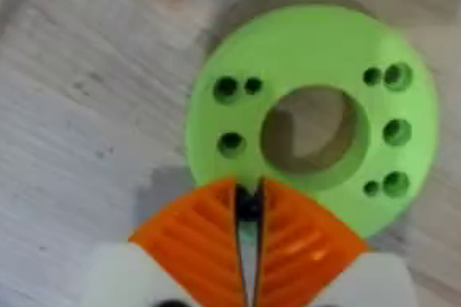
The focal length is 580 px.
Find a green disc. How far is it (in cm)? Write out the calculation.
Pixel: (308, 45)
Endpoints: (201, 72), (435, 148)
Apparent span = √((435 − 201)² + (148 − 72)²) = 246 px
Real span ≈ 9.0 cm
Distance = focal length × real span / apparent span = 580 × 9.0 / 246 = 21.2 cm
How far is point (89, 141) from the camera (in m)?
0.214
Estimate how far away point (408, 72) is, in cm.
20.6
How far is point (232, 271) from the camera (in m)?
0.159
